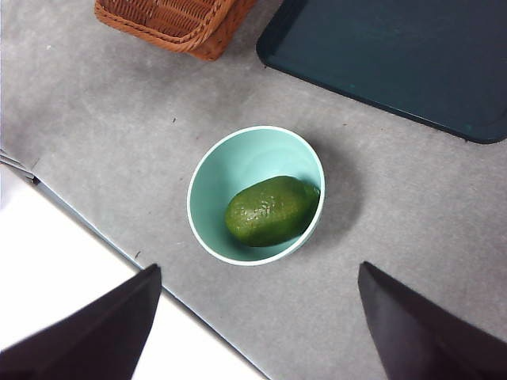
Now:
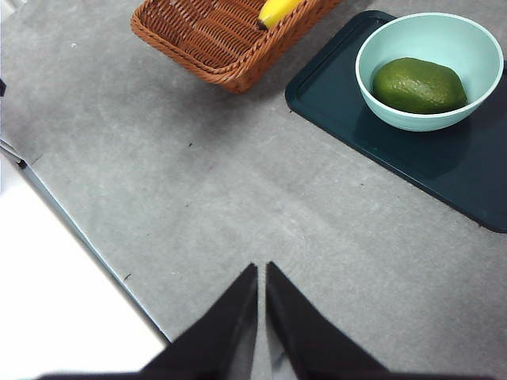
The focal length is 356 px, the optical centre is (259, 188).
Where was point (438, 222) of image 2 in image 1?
[424, 146]
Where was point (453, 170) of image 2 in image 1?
[432, 91]
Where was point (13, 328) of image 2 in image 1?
[43, 320]
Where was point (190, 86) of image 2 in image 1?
[165, 63]
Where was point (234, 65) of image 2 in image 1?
[198, 29]
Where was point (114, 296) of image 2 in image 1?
[128, 274]
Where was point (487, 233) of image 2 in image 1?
[474, 146]
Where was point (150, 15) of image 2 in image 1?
[112, 0]
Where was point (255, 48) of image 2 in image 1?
[215, 9]
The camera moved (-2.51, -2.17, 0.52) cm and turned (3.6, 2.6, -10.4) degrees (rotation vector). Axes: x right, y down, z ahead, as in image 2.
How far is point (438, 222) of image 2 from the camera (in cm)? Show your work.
Same point in image 1: (424, 146)
Lens distortion: small
Corrected for the turn = (424, 146) rotated by (-3.6, -2.6, 10.4) degrees = (407, 197)
Disparity in x = 407 - 438 = -31 px
Pixels from centre = 407 - 259 = 148 px
Depth = (focal length × move right - pixels from centre × move ahead) / disparity = (356 × (-2.51) - 148 × 0.52) / (-31) = (-893.56 - 76.96) / (-31) = -970.52 / (-31) = 31.3 cm
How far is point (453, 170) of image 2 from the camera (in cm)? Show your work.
Same point in image 1: (432, 91)
Lens distortion: small
Corrected for the turn = (432, 91) rotated by (-3.6, -2.6, 10.4) degrees = (423, 146)
Disparity in x = 423 - 453 = -30 px
Pixels from centre = 423 - 259 = 164 px
Depth = (focal length × move right - pixels from centre × move ahead) / disparity = (356 × (-2.51) - 164 × 0.52) / (-30) = (-893.56 - 85.28) / (-30) = -978.84 / (-30) = 32.6 cm
